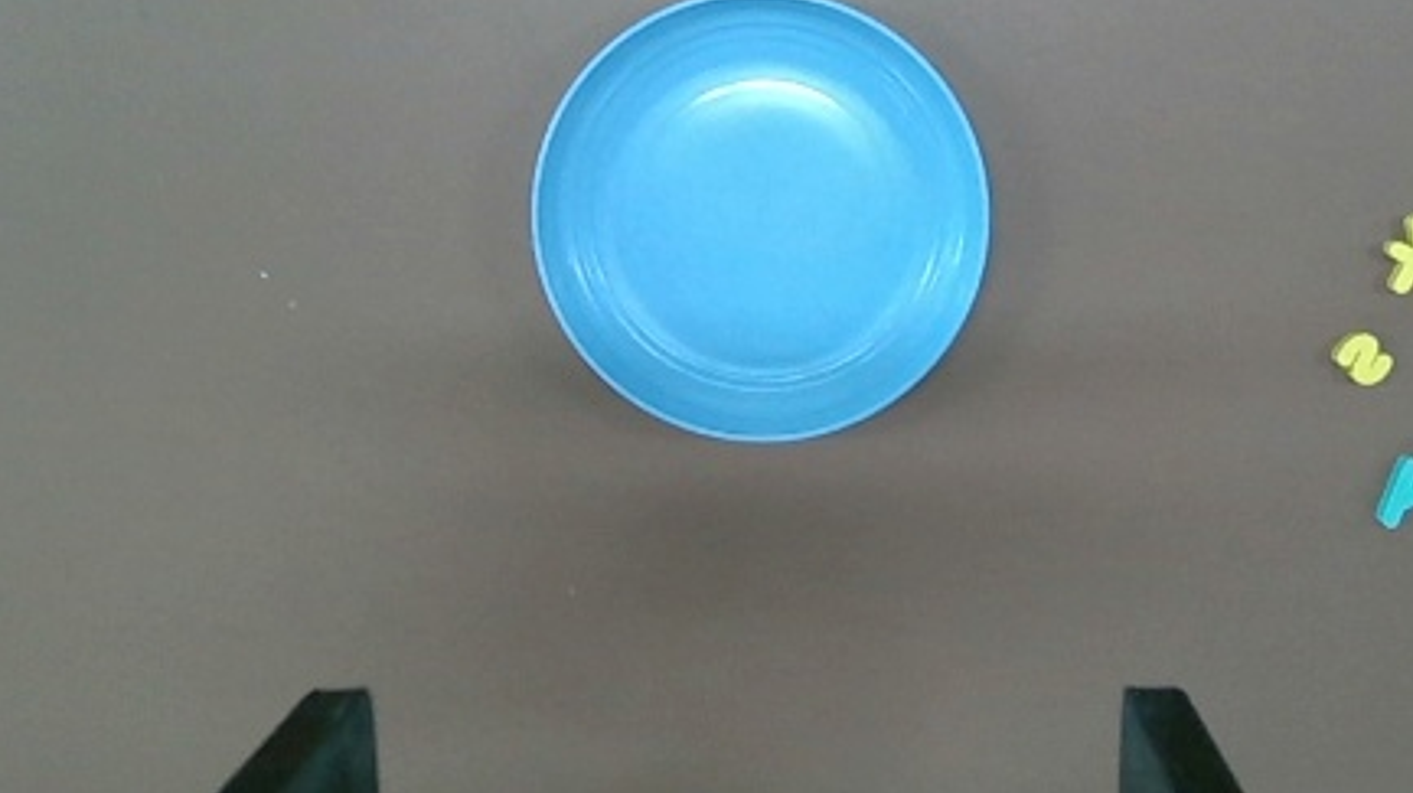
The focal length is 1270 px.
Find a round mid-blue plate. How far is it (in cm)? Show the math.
Pixel: (761, 184)
Opposite edges: (533, 217), (987, 217)
Apparent size = 987 − 533 = 454 px
Actual size ≈ 19.6 cm
Distance = focal length × actual size ÷ apparent size = 1270 × 19.6 ÷ 454 = 54.8 cm
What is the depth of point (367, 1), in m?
0.56
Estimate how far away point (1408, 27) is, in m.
0.57
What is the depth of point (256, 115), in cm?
56.3
